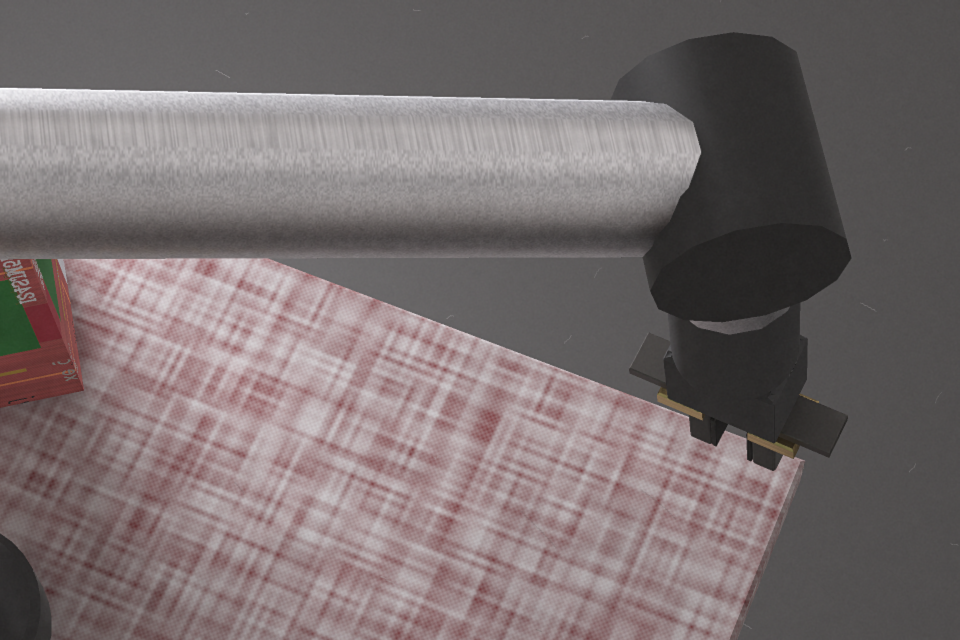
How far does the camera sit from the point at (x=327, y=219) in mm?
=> approx. 745 millimetres
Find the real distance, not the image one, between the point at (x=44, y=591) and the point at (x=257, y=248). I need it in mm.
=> approx. 394 millimetres
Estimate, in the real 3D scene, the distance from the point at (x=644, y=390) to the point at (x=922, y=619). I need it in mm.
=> approx. 289 millimetres
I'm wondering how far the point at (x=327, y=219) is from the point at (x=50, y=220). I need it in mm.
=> approx. 88 millimetres
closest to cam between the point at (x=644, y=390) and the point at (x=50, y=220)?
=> the point at (x=50, y=220)
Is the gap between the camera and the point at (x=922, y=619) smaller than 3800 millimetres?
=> yes
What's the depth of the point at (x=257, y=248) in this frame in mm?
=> approx. 748 millimetres
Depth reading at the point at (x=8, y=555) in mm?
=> approx. 1065 millimetres
